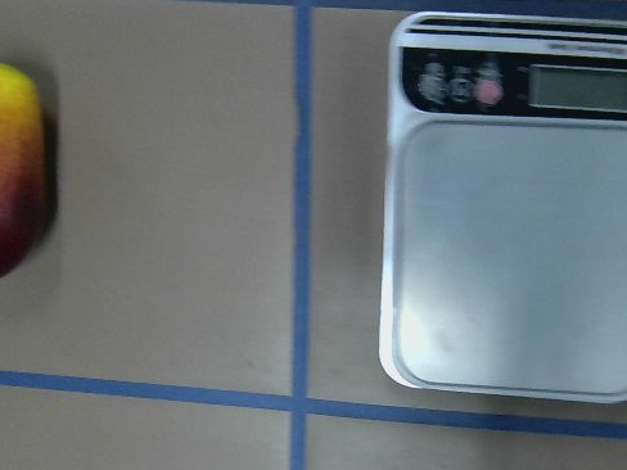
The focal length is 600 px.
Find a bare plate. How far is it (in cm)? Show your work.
Position in the image: (524, 254)
Endpoints: (518, 394), (531, 121)
Size in pixels = √((531 − 518)² + (394 − 121)²) = 273 px
True size ≈ 15.3 cm
Depth = focal length × true size ÷ size in pixels = 600 × 15.3 ÷ 273 = 33.6 cm
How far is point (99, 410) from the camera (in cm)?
39.2
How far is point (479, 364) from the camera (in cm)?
34.6
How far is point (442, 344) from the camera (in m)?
0.346
